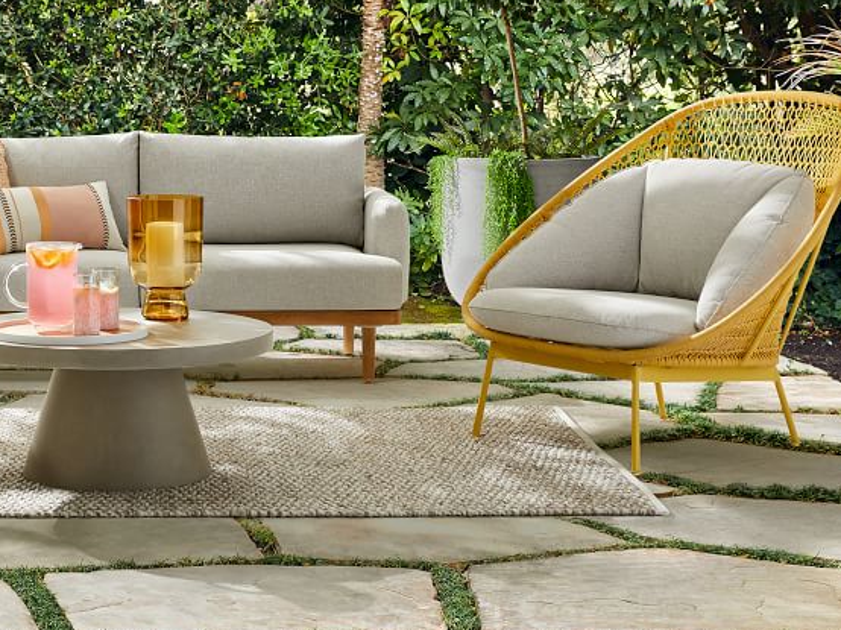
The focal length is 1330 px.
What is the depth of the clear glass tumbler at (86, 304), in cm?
316.0
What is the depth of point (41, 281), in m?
3.266
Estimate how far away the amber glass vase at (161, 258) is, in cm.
344.1
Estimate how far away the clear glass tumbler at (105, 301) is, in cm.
320.2
